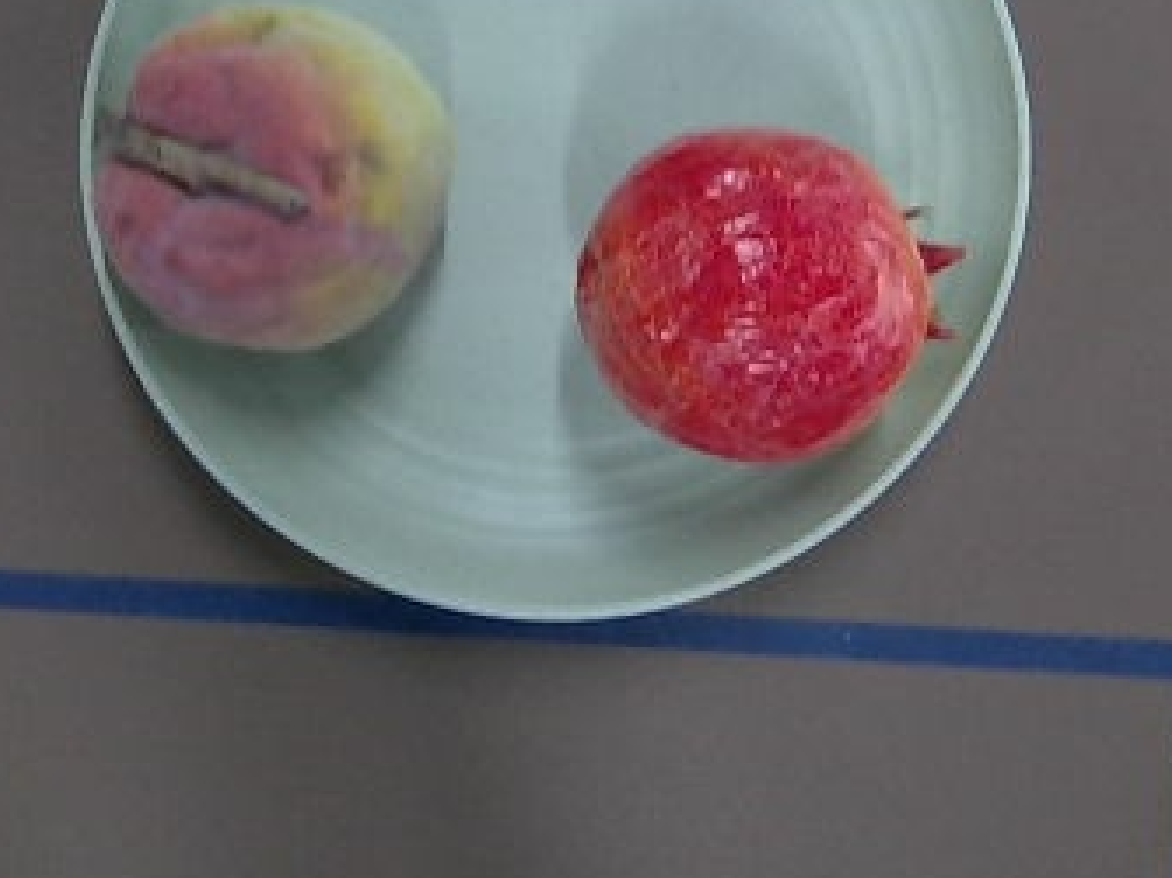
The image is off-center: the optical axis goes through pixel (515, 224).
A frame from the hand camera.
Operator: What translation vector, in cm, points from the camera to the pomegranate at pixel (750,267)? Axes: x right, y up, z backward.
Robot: [5.0, -0.9, -34.6]
